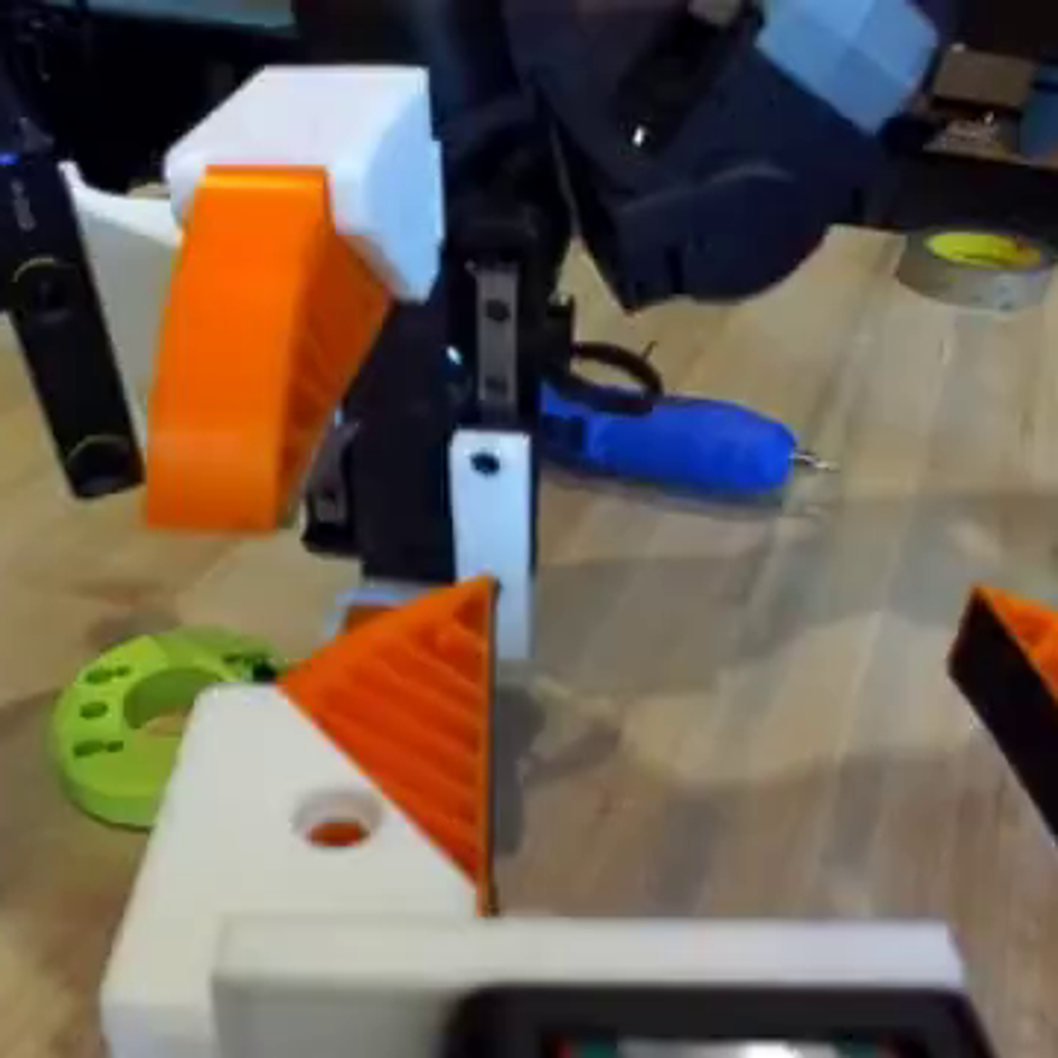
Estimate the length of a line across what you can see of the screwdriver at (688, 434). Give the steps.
True size ≈ 4.5 cm
Endpoints: (681, 489), (693, 398)
Apparent size = sqrt((693 - 681)^2 + (489 - 398)^2) = 92 px
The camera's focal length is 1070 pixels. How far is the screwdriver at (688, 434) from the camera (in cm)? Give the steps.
Depth = focal length * true size / apparent size = 1070 * 4.5 / 92 = 52.3 cm
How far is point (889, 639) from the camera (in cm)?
45.1
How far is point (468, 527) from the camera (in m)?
0.26
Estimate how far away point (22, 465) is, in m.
0.57
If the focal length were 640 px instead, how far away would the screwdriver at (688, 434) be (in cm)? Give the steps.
Depth = focal length * true size / apparent size = 640 * 4.5 / 92 = 31.3 cm
